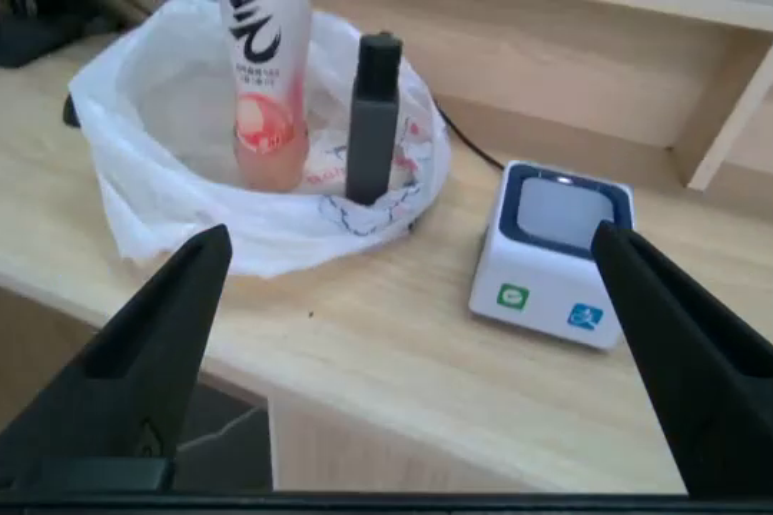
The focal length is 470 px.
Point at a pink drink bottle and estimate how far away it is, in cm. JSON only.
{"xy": [265, 79], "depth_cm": 34.4}
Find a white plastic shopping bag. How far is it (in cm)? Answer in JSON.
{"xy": [169, 170], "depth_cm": 32.4}
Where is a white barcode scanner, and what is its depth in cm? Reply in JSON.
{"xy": [553, 258], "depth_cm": 28.6}
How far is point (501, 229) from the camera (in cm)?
29.9
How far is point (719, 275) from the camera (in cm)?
39.1
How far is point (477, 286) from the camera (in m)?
0.307
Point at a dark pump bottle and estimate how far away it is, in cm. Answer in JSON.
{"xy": [371, 122], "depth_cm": 33.7}
